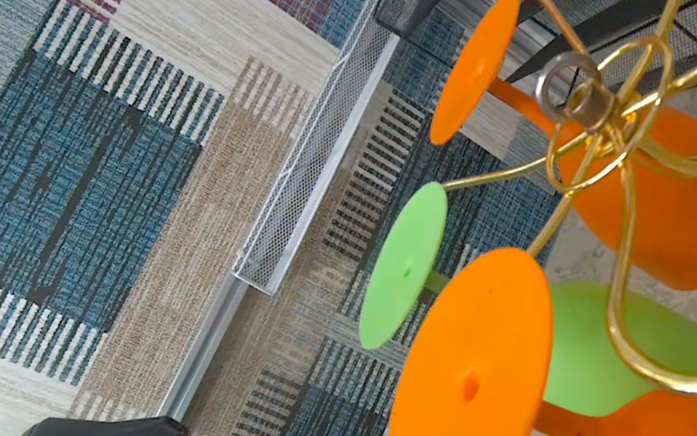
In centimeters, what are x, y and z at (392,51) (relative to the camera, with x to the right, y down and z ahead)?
(6.6, -20.8, 77.4)

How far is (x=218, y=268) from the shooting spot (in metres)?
0.783

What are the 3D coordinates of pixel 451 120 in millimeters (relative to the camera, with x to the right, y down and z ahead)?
(53, -45, 278)

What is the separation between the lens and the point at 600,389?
22.9 centimetres

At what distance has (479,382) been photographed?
143mm

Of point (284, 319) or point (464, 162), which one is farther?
point (464, 162)

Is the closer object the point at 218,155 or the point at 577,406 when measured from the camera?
the point at 577,406

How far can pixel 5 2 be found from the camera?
29.69 inches

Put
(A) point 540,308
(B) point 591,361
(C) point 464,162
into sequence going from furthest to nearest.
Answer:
1. (C) point 464,162
2. (B) point 591,361
3. (A) point 540,308

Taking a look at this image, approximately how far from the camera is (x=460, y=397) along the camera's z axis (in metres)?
0.150

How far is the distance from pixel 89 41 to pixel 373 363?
0.537 metres

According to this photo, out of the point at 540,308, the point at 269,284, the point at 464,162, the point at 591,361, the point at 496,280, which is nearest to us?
the point at 540,308

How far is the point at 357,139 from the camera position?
2.741 ft

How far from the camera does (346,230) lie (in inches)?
32.42

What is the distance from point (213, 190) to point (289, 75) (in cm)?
18.3

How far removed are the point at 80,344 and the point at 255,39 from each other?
0.436 metres

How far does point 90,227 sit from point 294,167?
0.852 ft

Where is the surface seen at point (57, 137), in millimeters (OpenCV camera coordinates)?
(-343, -85, 755)

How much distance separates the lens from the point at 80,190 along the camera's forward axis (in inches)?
29.75

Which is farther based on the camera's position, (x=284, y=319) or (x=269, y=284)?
(x=284, y=319)

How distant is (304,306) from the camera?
2.637ft

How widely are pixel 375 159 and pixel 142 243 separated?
33.0 cm

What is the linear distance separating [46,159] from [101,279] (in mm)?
148
